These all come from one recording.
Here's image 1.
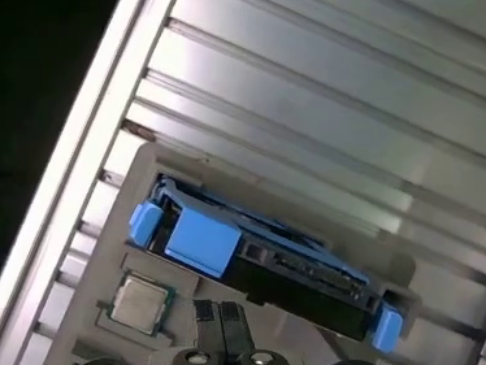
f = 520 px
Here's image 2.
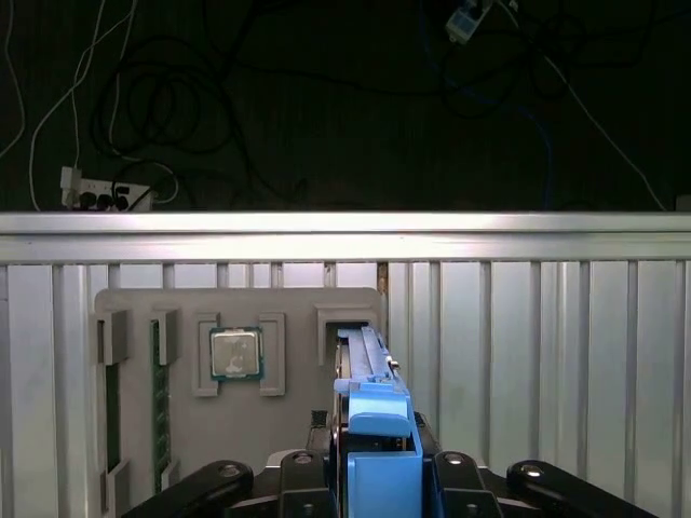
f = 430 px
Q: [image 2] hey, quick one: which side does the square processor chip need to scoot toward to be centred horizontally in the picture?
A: Right
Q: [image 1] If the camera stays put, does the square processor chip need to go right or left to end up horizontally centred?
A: Right
